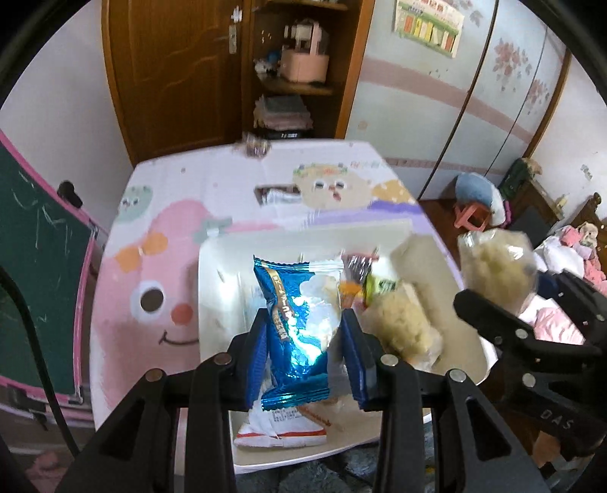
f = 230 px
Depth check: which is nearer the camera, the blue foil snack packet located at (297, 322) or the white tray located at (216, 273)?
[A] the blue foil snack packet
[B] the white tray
A
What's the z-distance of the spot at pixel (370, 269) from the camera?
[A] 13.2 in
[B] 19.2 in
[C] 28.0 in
A
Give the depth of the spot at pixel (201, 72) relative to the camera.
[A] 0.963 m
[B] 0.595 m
A
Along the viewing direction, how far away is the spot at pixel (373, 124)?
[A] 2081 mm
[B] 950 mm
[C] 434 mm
B
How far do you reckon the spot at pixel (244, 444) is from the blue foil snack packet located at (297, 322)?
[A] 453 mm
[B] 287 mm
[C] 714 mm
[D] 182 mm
D
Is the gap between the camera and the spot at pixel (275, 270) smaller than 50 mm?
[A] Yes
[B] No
B
